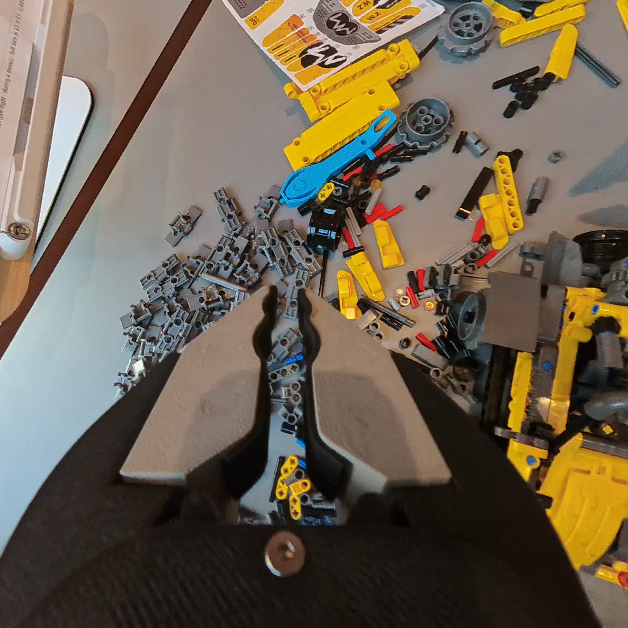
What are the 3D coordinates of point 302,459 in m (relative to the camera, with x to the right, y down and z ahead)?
(-0.010, 0.104, 0.235)

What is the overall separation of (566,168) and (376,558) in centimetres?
29.3

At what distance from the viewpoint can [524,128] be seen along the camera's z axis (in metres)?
0.257

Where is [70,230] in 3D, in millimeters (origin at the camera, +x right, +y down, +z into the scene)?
(-225, -76, 288)

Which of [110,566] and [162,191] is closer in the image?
[110,566]

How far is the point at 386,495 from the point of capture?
0.205 feet

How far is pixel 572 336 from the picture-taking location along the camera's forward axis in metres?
0.173

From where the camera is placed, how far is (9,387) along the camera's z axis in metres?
0.270

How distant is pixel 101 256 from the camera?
28.1 cm

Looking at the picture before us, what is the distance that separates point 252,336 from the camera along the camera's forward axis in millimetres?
101

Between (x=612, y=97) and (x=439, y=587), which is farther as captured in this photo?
(x=612, y=97)

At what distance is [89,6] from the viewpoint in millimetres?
325

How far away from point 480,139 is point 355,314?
0.507ft

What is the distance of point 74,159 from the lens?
0.300m

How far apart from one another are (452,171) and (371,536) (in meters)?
0.266

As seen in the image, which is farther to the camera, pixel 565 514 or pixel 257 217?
pixel 257 217

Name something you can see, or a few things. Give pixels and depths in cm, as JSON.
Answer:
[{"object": "counter", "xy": [193, 105], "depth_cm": 29.4}]

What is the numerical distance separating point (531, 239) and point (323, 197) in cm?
14.9
